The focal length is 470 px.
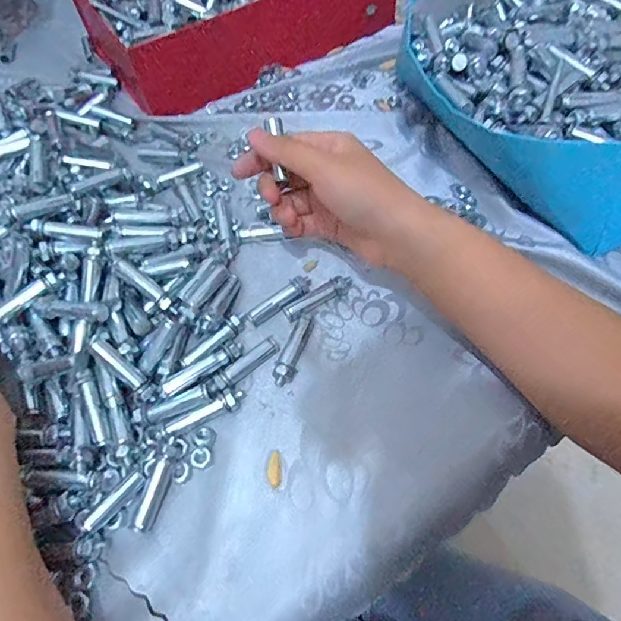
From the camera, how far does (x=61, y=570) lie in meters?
0.262

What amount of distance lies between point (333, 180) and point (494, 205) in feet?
0.583

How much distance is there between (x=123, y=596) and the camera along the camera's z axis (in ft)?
0.848

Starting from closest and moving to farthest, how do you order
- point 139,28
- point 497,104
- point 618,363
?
point 618,363
point 497,104
point 139,28

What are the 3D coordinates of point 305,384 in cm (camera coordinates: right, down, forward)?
(-0.4, 5.1, 32.0)

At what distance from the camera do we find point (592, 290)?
1.124 ft

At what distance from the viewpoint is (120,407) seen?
0.989 feet

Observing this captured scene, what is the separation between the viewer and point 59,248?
1.113 feet

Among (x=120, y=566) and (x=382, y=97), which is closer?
(x=120, y=566)

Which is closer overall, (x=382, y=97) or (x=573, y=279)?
(x=573, y=279)

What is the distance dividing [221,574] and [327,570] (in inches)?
2.38

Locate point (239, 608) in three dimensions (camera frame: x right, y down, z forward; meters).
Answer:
(-0.039, 0.166, 0.259)

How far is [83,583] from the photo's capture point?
26.2 centimetres

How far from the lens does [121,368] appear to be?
0.990ft

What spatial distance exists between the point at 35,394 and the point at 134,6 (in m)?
0.381

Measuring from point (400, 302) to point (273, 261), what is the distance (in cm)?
10.6

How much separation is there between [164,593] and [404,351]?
208 millimetres

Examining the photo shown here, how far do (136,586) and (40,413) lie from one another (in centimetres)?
12.6

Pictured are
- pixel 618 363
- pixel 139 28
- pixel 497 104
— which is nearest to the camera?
pixel 618 363

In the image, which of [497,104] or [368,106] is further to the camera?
[368,106]

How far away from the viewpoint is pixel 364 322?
0.342 metres

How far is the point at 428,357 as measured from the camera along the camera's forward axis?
0.326 m

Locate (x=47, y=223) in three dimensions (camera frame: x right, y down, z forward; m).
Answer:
(-0.188, -0.062, 0.337)
